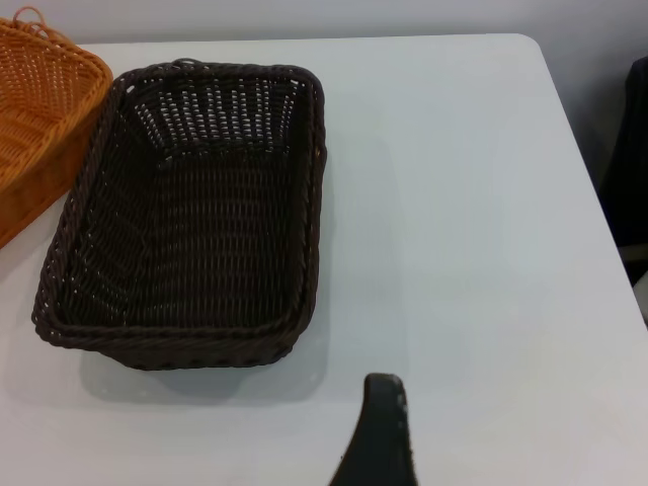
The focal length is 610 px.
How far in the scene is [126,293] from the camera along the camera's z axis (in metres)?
0.54

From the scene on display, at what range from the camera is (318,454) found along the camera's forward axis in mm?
464

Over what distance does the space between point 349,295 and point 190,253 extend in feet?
0.50

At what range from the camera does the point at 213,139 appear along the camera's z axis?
65.1 cm

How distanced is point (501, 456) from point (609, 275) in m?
0.20

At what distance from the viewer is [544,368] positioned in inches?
19.82

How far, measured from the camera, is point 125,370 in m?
0.51

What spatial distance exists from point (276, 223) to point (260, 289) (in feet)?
0.25

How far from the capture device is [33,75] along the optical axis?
0.69 meters

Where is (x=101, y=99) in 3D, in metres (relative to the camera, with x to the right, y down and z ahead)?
(-0.212, -0.146, 0.608)

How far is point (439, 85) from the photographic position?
2.308 ft

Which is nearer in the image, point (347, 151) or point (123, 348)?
point (123, 348)

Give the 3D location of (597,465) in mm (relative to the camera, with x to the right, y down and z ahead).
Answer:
(206, 160, 458)

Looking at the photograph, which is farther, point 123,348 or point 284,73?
point 284,73

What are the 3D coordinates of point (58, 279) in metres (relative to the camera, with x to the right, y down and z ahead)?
(-0.189, 0.023, 0.450)

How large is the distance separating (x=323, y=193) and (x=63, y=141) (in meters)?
0.25

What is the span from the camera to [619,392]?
49.2 centimetres

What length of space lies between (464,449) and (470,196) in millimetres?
250

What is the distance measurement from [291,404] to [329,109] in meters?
0.34

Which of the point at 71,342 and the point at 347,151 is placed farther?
the point at 347,151

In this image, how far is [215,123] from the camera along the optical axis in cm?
63.8
